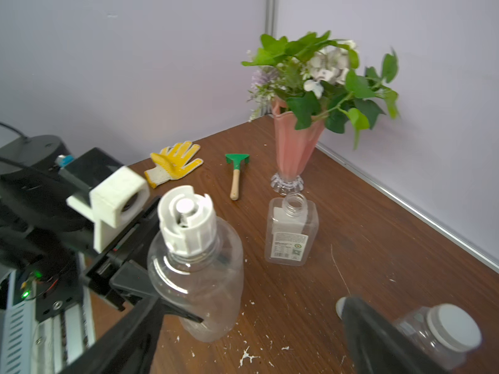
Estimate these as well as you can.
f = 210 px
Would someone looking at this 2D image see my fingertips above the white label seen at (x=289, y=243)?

No.

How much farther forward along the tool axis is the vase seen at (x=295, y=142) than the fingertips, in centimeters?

Something like 38.8 cm.

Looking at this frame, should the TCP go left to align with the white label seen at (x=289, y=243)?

no

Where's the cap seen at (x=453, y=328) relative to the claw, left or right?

Right, no doubt.

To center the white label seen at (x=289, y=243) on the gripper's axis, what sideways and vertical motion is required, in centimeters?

It's 8.4 cm to the right and 16.9 cm down in the gripper's frame.

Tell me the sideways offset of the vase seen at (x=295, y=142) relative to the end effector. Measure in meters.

Probably 0.112 m to the right.

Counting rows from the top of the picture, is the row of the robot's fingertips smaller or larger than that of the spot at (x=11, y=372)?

The row number is smaller for the robot's fingertips.

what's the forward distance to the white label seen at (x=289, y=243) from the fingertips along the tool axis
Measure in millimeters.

242 mm from the fingertips.

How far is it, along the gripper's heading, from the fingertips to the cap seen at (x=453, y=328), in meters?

Close to 0.080 m.

